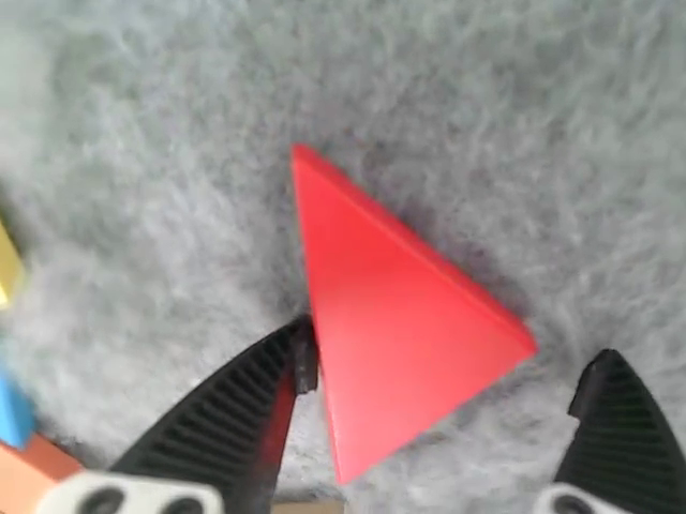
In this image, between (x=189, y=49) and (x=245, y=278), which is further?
(x=245, y=278)

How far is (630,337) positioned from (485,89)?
0.068 meters

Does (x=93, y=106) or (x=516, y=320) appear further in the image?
(x=516, y=320)

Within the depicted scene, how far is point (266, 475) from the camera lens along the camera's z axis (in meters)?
0.089

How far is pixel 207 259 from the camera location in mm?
103

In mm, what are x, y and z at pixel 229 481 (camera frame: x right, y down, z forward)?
(-20, 37, 80)

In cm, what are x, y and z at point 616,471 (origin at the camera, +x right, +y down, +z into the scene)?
(4.5, 3.6, 8.2)

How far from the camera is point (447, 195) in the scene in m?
0.094

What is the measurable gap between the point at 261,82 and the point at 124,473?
6.8 cm

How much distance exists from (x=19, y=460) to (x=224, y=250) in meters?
0.085

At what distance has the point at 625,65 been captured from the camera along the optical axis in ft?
0.268

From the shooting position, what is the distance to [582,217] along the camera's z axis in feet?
0.315

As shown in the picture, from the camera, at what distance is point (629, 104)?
8.5cm

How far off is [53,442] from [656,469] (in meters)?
0.145

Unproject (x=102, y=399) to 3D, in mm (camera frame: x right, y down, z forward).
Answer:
(-64, 37, 124)

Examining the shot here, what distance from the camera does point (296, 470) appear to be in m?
0.139

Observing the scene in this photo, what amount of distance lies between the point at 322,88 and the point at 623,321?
0.272ft

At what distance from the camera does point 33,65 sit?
3.28 inches

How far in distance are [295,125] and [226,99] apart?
0.013m

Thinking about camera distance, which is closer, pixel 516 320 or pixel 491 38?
pixel 491 38

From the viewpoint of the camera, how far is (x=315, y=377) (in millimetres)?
114
